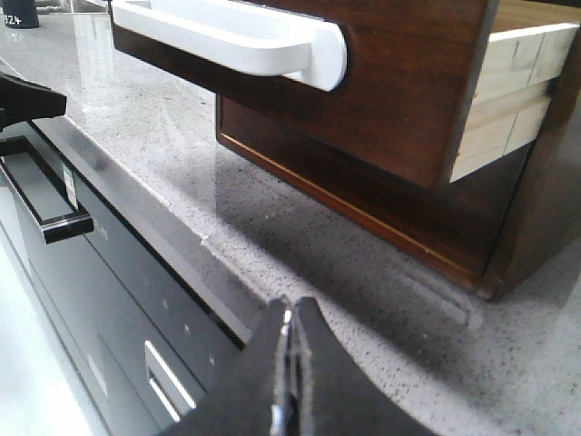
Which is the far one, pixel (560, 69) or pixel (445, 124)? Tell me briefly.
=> Pixel (560, 69) is deeper.
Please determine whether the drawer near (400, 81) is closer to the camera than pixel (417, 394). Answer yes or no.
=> Yes.
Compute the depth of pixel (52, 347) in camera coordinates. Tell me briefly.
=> I'd say 49.1 inches.
